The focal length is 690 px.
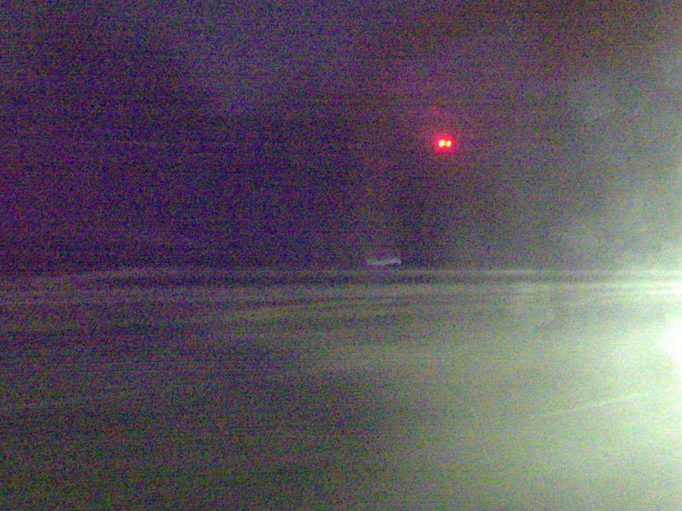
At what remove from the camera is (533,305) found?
2088cm

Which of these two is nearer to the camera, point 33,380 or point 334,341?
point 33,380

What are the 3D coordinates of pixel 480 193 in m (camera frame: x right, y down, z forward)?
(6.11, -2.62, 29.39)

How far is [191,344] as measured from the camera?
11.4m

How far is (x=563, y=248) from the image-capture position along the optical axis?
32729 mm

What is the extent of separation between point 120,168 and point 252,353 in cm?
1457

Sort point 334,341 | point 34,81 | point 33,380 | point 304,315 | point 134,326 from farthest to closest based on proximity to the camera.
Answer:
1. point 34,81
2. point 304,315
3. point 134,326
4. point 334,341
5. point 33,380

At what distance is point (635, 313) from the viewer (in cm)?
1826

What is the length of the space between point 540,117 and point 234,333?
23.9 metres

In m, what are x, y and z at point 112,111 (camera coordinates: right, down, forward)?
(-7.53, -4.69, 24.73)

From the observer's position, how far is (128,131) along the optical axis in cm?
2431

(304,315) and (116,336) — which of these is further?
(304,315)

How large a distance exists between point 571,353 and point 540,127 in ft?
76.8

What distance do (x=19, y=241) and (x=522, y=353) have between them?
14.4 meters

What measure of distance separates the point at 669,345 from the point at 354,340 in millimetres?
5497

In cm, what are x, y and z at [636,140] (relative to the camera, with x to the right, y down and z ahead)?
(2154, -809, 4732)

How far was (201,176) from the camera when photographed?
2492 centimetres

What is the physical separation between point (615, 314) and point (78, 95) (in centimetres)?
1797

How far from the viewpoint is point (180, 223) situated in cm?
2347

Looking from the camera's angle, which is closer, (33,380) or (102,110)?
(33,380)

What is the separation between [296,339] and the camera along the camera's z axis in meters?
12.2

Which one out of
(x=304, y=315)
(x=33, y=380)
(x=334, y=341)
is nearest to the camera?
(x=33, y=380)

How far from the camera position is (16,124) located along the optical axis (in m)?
25.3
